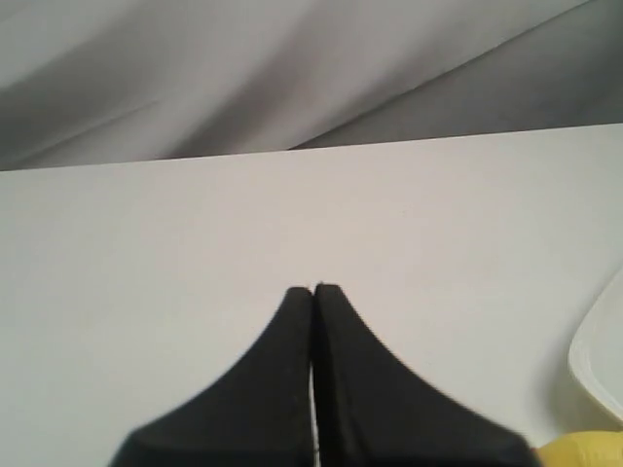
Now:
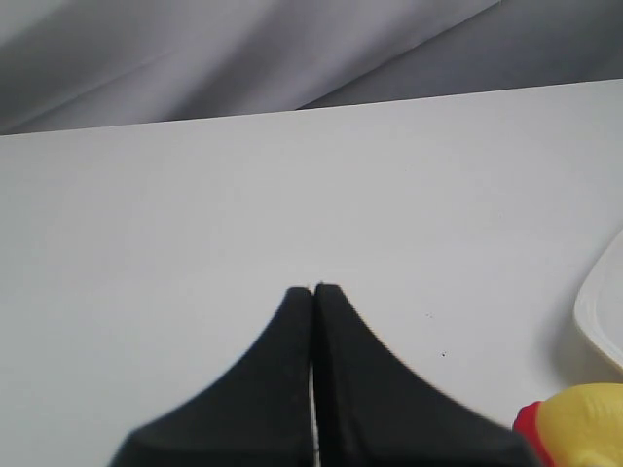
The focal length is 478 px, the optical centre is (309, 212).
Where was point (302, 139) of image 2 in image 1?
[303, 179]
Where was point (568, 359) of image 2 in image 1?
[564, 405]
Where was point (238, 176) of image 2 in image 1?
[240, 215]
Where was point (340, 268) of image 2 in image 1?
hidden
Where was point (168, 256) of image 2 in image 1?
[171, 294]
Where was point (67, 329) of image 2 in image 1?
[69, 367]
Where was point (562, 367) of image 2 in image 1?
[557, 413]
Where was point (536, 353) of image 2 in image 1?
[532, 399]
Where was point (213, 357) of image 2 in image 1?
hidden
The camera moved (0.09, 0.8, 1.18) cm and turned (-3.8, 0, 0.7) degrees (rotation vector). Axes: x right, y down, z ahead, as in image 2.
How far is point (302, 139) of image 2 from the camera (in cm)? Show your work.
Match in image 1: (303, 179)
Lens distortion: small
With the camera's turn undone = (303, 179) rotated by (3.8, 0, -0.7) degrees = (302, 147)
Parallax in y = 147 - 139 = 8 px, too small to triangulate
Depth by eye ~ 59.9 cm
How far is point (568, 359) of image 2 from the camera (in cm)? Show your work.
Match in image 1: (564, 405)
Lens distortion: small
With the camera's turn undone = (564, 405) rotated by (3.8, 0, -0.7) degrees = (560, 366)
Parallax in x = 560 - 568 = -8 px, too small to triangulate
Depth by eye ~ 30.2 cm
